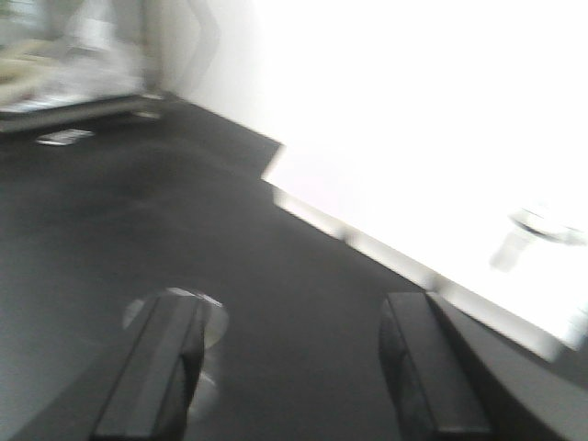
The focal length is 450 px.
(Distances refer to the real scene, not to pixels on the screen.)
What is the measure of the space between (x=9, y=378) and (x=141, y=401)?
46.1 centimetres

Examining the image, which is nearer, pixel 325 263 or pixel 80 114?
pixel 325 263

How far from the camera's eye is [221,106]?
112.3 cm

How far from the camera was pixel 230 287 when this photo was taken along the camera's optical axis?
596 millimetres

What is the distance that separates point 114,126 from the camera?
107.9cm

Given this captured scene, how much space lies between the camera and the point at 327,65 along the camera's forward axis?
869 mm

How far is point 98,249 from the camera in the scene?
2.084ft

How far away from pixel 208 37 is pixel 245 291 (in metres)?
0.717

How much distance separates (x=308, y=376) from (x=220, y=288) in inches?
6.81

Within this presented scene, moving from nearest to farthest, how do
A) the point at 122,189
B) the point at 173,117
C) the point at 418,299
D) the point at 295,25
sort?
the point at 418,299
the point at 122,189
the point at 295,25
the point at 173,117

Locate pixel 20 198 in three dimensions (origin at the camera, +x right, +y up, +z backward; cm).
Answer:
(-42.6, 1.2, -71.7)

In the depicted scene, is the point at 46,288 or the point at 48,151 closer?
the point at 46,288

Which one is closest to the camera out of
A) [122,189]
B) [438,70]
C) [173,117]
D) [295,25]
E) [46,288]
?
[46,288]

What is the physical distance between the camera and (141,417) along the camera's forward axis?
0.235 ft

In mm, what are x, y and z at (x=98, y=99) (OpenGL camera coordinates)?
(-425, 234, -999)

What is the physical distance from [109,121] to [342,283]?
0.768 meters

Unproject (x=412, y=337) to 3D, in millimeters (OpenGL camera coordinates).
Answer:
(25, -27, -94)

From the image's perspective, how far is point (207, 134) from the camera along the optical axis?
1.090 meters

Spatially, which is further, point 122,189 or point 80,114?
point 80,114

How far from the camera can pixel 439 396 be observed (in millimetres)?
79

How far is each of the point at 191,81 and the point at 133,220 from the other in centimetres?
57.6

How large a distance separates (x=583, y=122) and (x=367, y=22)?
374 mm

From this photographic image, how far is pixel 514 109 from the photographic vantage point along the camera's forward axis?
65.7cm
